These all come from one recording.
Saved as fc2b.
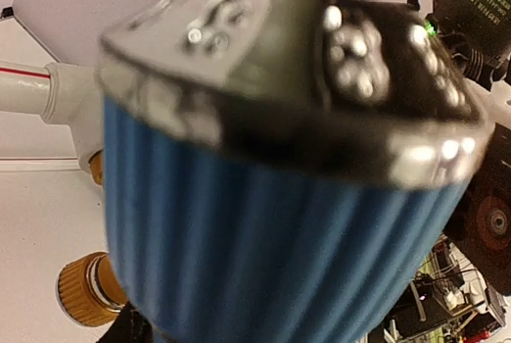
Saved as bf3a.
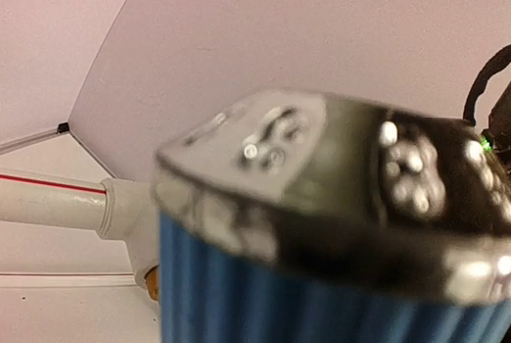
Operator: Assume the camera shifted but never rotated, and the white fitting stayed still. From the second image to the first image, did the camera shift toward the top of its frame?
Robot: no
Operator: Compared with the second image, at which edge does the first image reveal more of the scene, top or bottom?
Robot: bottom
